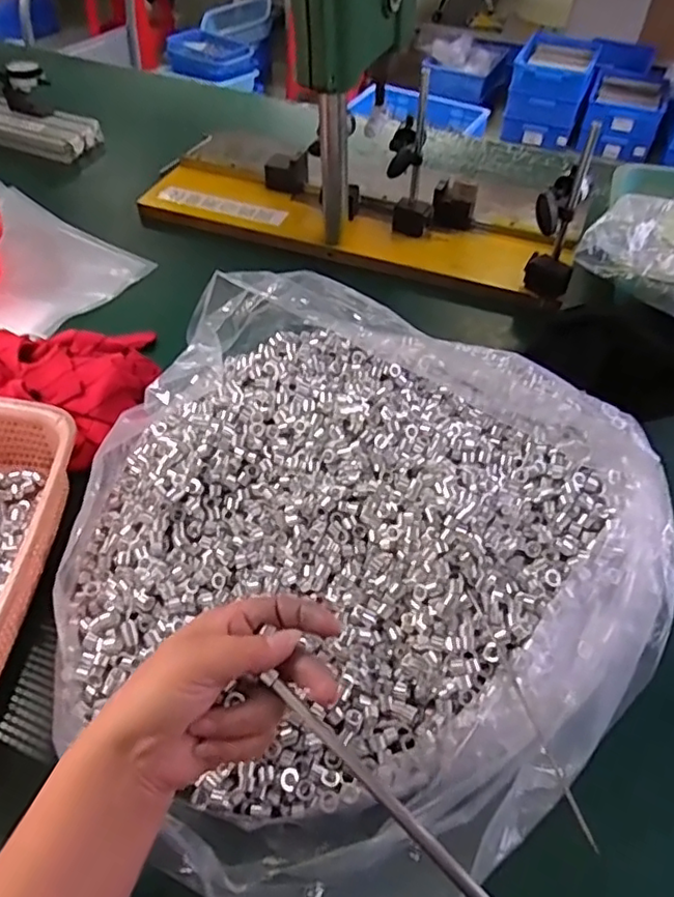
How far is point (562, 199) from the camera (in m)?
0.661
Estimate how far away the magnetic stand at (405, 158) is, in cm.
78.5
